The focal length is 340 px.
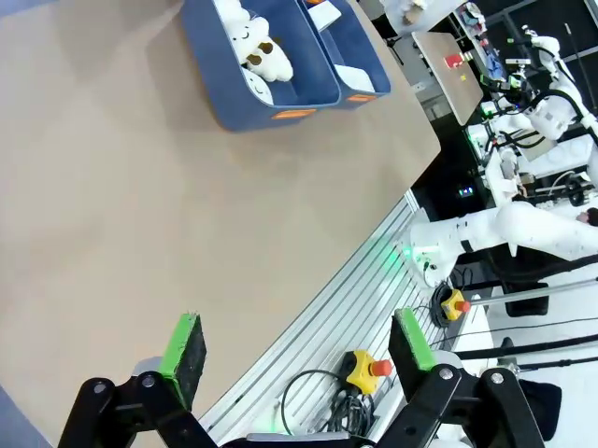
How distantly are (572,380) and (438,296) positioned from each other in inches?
81.02

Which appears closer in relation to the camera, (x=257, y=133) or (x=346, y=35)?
(x=257, y=133)

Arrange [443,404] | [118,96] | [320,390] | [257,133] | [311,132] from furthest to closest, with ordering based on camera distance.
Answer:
[320,390]
[311,132]
[257,133]
[118,96]
[443,404]

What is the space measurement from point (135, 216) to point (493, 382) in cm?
37.9

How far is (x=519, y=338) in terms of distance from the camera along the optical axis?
95.66 inches

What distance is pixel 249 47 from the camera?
1.616 feet

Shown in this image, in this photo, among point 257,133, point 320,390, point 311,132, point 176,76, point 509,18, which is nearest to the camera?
point 176,76

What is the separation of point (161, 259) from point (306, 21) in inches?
17.78

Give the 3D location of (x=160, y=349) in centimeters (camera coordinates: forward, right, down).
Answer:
(34.9, -15.8, 13.8)

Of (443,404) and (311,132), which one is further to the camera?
(311,132)

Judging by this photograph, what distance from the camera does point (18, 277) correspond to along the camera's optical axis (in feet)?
0.848

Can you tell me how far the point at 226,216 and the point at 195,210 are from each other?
46mm

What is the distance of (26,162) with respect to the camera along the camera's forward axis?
282 millimetres

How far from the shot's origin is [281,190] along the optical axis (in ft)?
1.720

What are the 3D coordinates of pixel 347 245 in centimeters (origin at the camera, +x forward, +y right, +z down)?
(59.8, 8.6, 3.0)

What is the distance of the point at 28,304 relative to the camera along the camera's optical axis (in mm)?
261

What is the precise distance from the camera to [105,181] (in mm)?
346

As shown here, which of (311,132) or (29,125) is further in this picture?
(311,132)

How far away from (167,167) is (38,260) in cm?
19.7

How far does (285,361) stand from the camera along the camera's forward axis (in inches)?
25.13

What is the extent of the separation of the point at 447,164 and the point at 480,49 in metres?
2.626

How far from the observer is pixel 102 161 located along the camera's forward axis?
347 millimetres

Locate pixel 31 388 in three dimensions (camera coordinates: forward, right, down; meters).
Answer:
(0.239, -0.272, 0.163)
